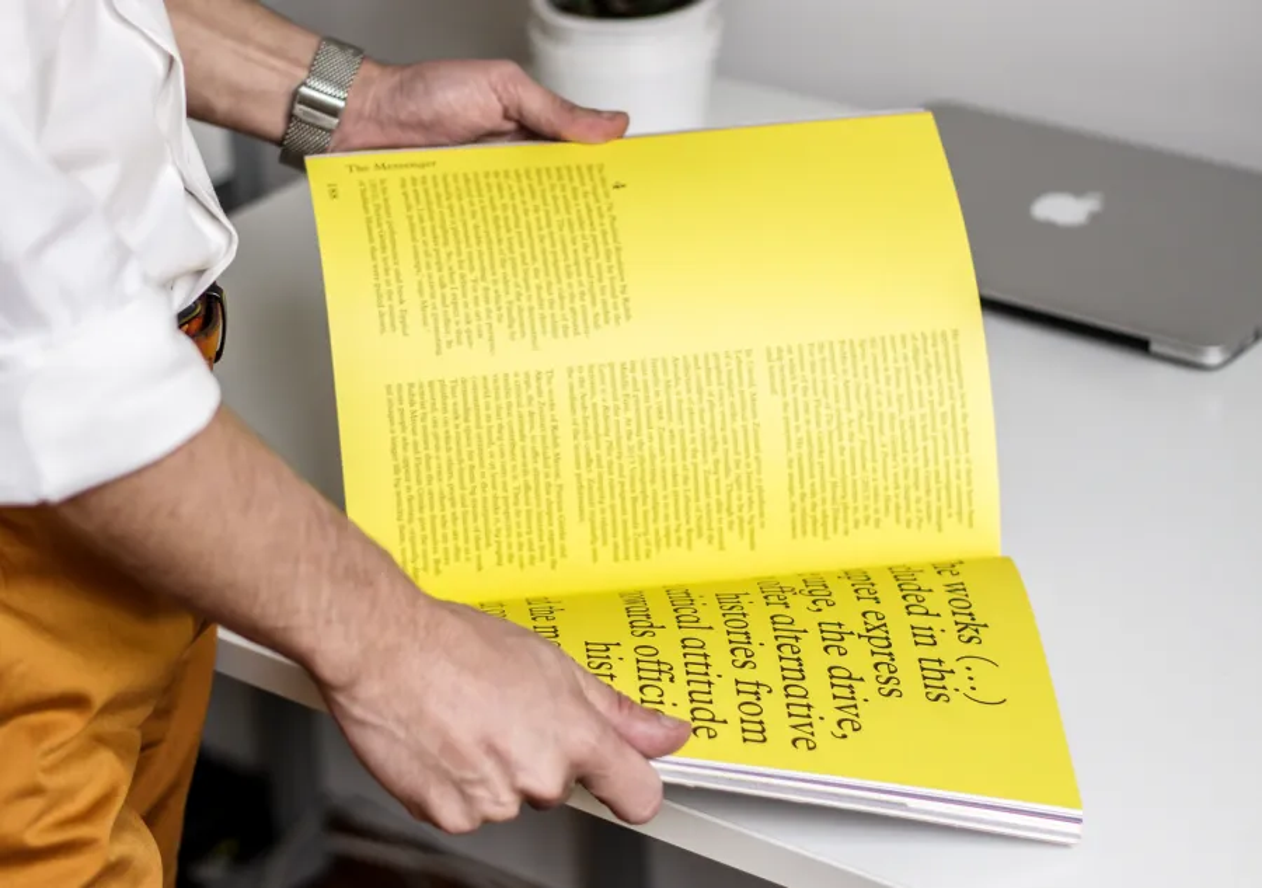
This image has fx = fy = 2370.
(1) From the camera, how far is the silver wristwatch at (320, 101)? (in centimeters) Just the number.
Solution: 114.7
